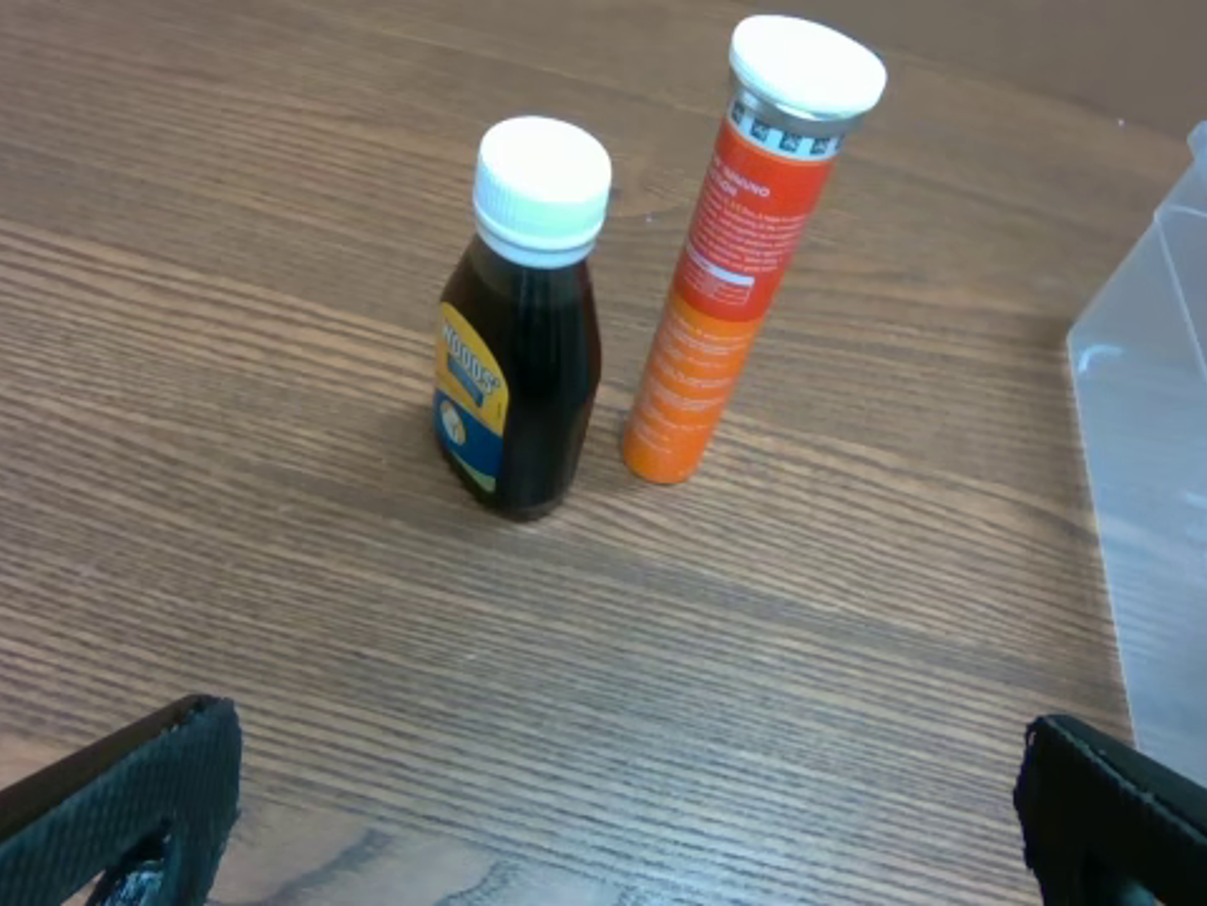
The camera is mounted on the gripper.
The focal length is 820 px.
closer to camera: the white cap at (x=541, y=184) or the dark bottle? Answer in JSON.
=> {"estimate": "white cap"}
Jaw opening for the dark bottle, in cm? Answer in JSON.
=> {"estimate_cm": 3.9}
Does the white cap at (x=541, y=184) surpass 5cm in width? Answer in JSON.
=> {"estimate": false}
